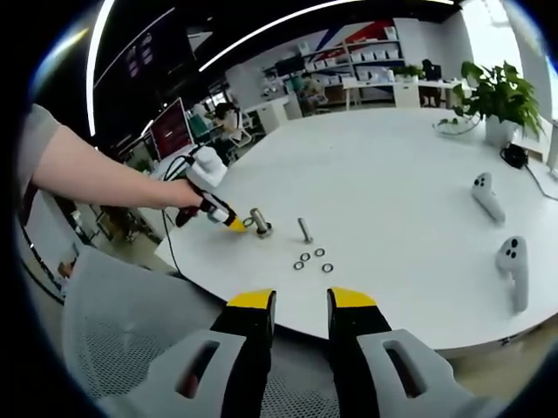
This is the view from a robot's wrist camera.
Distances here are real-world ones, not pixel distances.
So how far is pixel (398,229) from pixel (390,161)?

Roughly 26 centimetres

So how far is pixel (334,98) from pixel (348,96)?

Roughly 206 centimetres

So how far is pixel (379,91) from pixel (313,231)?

Roughly 503 centimetres

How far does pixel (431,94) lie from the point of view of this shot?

Roughly 239 centimetres

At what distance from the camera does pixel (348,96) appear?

Roughly 266 centimetres

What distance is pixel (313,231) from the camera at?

Roughly 37 centimetres

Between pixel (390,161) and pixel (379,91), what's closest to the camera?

Pixel (390,161)

